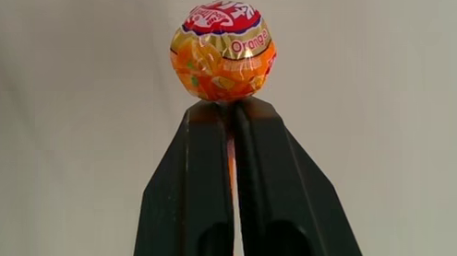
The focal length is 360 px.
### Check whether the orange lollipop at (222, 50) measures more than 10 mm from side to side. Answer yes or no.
yes

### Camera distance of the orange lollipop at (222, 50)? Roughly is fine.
About 0.09 m.

